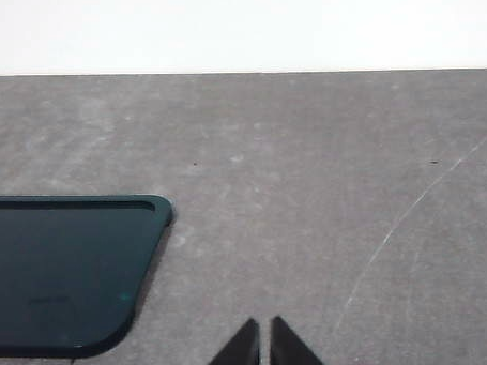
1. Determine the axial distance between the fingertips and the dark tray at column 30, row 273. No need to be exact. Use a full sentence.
Depth-wise, along the approach, the dark tray at column 30, row 273 lies in front of the fingers by 18 centimeters.
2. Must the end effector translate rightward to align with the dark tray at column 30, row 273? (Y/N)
N
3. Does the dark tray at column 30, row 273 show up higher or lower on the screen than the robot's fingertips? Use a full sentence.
The dark tray at column 30, row 273 is higher in the frame.
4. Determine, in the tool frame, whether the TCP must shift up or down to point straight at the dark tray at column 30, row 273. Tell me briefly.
Move the gripper down.
